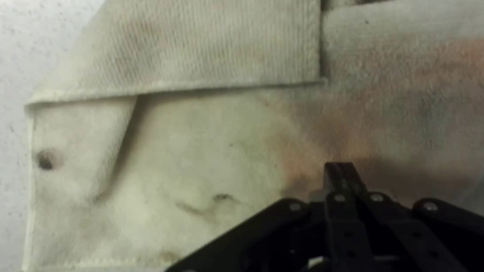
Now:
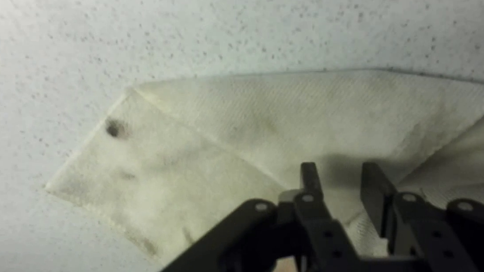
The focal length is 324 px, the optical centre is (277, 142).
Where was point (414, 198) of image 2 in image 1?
on the gripper
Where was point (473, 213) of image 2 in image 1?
on the gripper
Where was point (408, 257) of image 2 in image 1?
on the gripper
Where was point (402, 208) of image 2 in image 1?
on the gripper
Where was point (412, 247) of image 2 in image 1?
on the gripper
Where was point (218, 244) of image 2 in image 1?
on the gripper
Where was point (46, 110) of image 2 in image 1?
out of view
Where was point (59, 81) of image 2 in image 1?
out of view
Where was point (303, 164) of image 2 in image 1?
on the gripper
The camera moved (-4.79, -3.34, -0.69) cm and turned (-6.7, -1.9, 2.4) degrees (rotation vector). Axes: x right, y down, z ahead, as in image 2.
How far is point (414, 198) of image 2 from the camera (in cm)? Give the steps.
Same point in image 1: it moves with the camera, so can't triangulate
Estimated depth: about 12.7 cm
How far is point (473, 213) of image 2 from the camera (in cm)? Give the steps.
Same point in image 1: it moves with the camera, so can't triangulate
Estimated depth: about 11.5 cm
